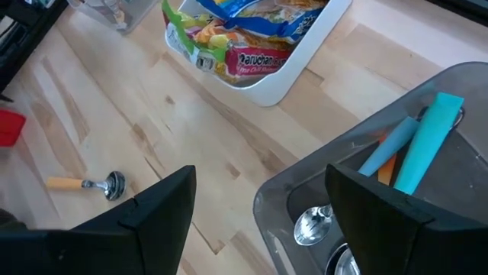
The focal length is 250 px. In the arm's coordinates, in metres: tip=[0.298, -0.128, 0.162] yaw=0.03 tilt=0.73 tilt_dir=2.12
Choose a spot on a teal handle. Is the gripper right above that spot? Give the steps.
Teal handle: at (441, 114)
Spot straight below the gripper: (318, 191)
Offset right in the image ≈ 0.103 m
Offset up in the image ≈ 0.056 m
Image right, in the arm's axes = (cos(yaw), sin(yaw)) = (cos(0.03), sin(0.03)) = (1.000, 0.030)
Image up, in the arm's axes = (-sin(yaw), cos(yaw)) = (-0.030, 1.000)
Move = offset right * image right + offset up * image up = 0.103 * (1.000, 0.030) + 0.056 * (-0.030, 1.000) = (0.101, 0.059) m
New position = tip + move = (0.298, -0.128) + (0.101, 0.059) = (0.399, -0.069) m
Length of the move = sqrt(0.101^2 + 0.059^2) = 0.117 m
Lined up (within 0.02 m)? 0.117 >= 0.02, so no
